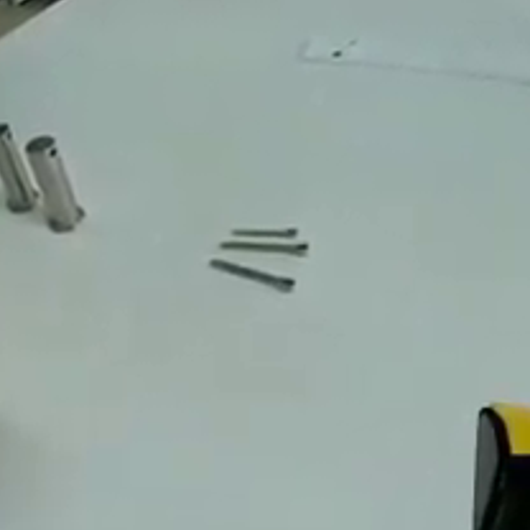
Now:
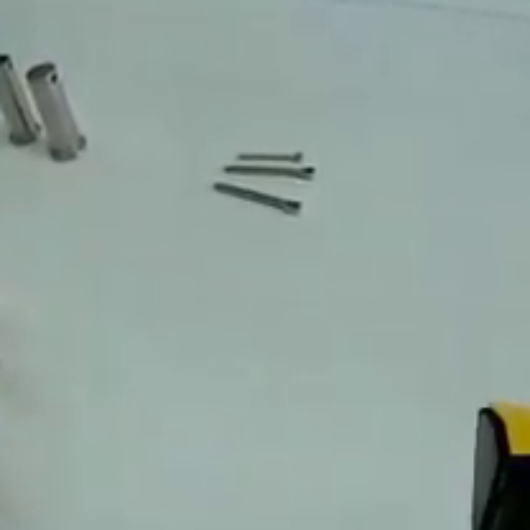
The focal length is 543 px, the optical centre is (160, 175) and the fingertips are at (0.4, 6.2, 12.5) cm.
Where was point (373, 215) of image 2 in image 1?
[365, 290]
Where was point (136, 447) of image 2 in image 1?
[132, 514]
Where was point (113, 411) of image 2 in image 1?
[110, 481]
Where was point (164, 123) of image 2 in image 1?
[160, 196]
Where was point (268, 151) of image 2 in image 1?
[262, 228]
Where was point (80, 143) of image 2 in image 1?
[78, 216]
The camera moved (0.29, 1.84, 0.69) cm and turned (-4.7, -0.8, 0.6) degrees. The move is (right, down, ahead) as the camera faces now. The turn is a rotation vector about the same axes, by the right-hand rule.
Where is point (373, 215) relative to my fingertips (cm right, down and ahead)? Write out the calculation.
In image 1: (365, 290)
Lens distortion: too large to triangulate
Depth ≈ 26.9 cm
Right of the camera ≈ 11.1 cm
Down from the camera ≈ 2.1 cm
Offset = (right, down, depth) − fingertips = (11.1, 2.1, 26.9) − (0.4, 6.2, 12.5) = (10.7, -4.1, 14.4) cm
Would the fingertips close on that exact spot? no
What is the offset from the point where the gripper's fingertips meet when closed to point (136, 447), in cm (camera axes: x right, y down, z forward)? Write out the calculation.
In image 1: (132, 514)
Lens distortion: too large to triangulate
Depth ≈ 19.9 cm
Right of the camera ≈ -1.0 cm
Down from the camera ≈ 11.0 cm
Offset = (right, down, depth) − fingertips = (-1.0, 11.0, 19.9) − (0.4, 6.2, 12.5) = (-1.4, 4.8, 7.4) cm
Would the fingertips close on that exact spot? no
